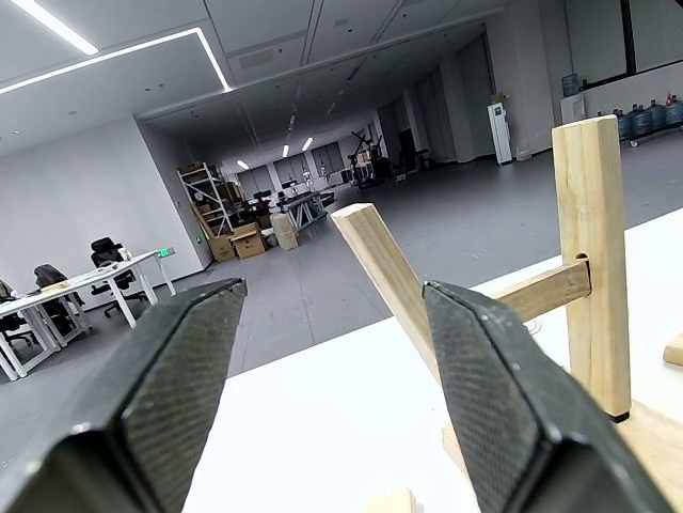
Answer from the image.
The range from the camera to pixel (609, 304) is 22 centimetres.
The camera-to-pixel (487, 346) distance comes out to 7 centimetres.
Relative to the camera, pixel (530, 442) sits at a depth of 6 centimetres.
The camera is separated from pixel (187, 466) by 7 centimetres.
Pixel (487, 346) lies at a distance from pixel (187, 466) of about 7 centimetres.
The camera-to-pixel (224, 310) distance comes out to 9 centimetres.
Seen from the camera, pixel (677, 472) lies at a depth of 19 centimetres.
